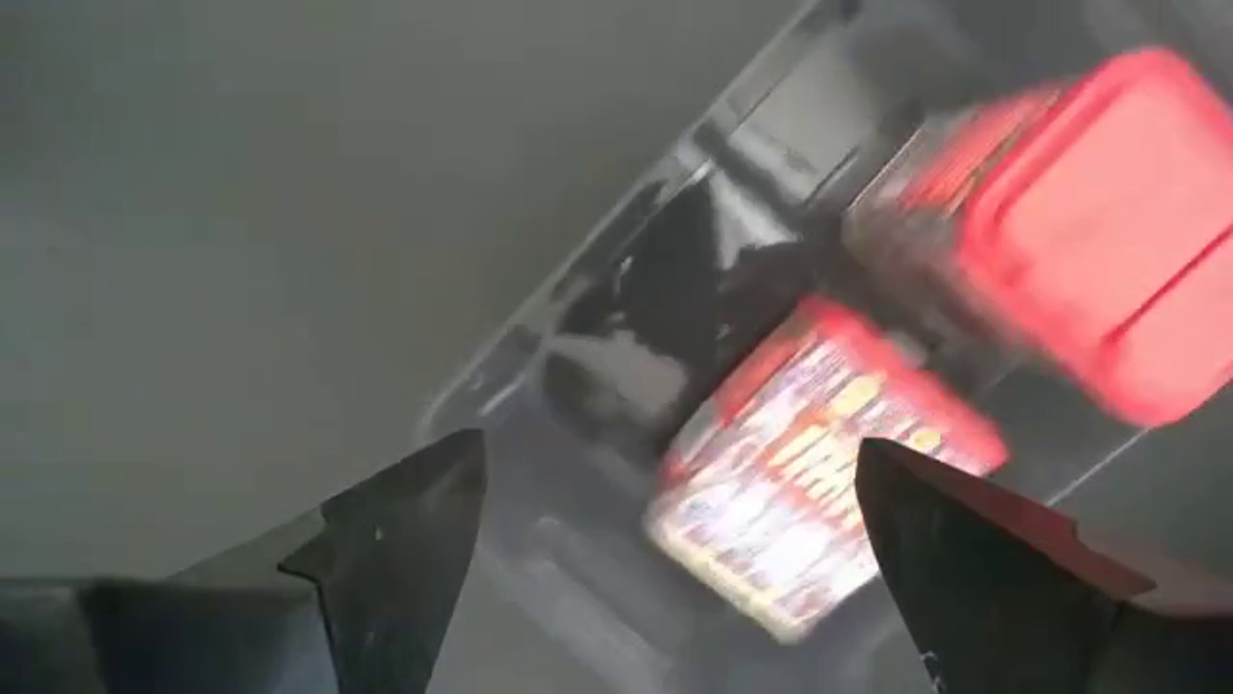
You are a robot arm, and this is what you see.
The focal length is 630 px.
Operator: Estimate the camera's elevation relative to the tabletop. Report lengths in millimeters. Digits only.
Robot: 213
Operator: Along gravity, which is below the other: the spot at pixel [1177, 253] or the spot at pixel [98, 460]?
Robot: spot at pixel [98, 460]
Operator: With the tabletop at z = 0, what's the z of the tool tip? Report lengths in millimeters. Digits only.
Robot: 111
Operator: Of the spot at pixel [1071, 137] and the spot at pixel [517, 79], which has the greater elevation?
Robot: spot at pixel [1071, 137]
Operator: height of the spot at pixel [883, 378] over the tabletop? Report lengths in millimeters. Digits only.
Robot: 49
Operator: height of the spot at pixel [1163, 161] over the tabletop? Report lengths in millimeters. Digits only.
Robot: 87
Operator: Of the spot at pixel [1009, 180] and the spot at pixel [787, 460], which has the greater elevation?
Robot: spot at pixel [1009, 180]
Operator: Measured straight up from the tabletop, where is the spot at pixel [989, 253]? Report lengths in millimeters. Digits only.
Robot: 85
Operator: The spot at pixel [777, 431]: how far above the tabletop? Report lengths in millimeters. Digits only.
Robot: 47
